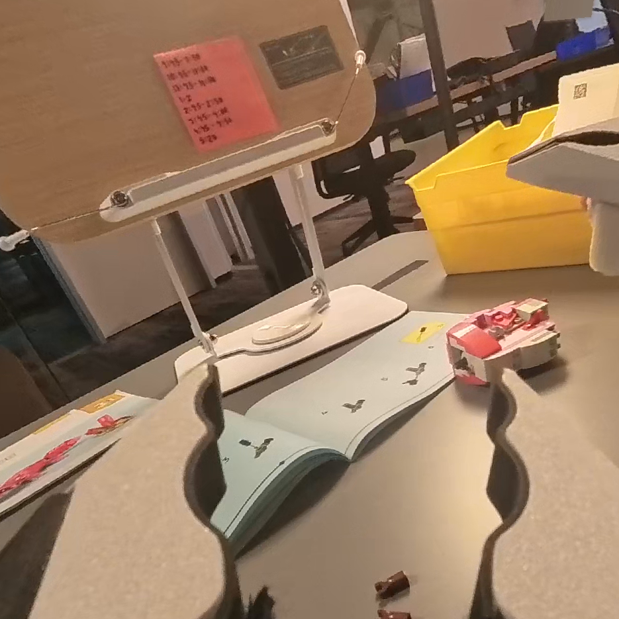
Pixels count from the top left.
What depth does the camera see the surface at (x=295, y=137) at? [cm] About 50.1 cm
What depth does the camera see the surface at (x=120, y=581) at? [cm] About 7.1 cm
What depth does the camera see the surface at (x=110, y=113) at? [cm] About 47.8 cm
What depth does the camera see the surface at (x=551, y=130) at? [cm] About 60.2 cm
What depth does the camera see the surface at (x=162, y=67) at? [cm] About 49.8 cm
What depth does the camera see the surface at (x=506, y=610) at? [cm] About 6.2 cm
